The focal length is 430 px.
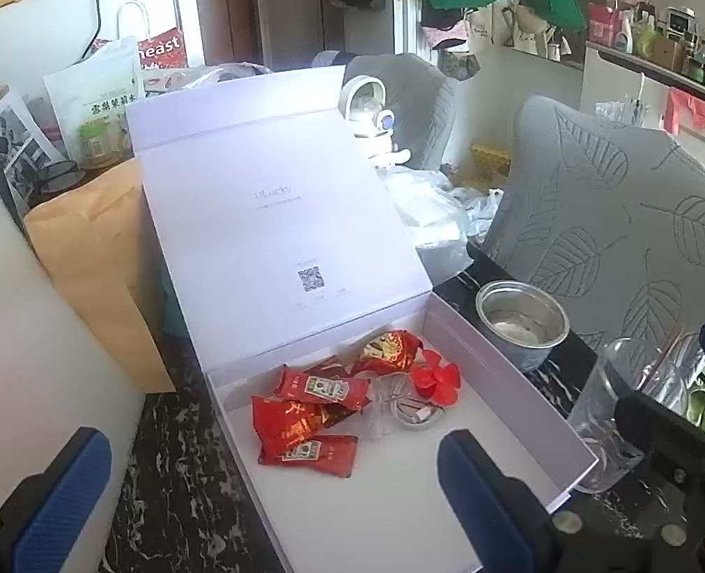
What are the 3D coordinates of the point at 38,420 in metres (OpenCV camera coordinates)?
(-0.204, 0.089, 0.216)

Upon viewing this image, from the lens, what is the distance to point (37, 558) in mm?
53

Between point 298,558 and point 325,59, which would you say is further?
point 325,59

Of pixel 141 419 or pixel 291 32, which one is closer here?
pixel 141 419

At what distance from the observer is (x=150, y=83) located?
0.776 m

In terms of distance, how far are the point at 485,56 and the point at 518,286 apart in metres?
2.124

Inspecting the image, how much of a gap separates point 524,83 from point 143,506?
2513 mm

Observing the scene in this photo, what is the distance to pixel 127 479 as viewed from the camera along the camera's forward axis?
29.1cm

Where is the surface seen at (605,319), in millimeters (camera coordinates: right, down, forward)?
(360, 41, 526)

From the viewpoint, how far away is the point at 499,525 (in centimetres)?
7.6

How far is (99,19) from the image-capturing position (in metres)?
0.696

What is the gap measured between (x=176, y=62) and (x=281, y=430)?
901 millimetres

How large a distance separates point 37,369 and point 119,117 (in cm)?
51.2

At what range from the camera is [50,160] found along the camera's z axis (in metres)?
0.523

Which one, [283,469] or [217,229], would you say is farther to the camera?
[217,229]

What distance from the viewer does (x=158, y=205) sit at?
347mm

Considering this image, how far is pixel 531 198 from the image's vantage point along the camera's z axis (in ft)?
2.009

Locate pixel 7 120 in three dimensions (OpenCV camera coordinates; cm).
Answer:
(-47.7, -25.1, 42.9)

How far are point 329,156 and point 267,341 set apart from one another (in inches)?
7.87

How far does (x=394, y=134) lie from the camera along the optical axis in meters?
0.767

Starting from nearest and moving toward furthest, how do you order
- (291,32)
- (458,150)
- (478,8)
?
(478,8)
(458,150)
(291,32)

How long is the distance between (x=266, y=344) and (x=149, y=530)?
179mm

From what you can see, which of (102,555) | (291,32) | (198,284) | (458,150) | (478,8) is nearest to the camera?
(102,555)
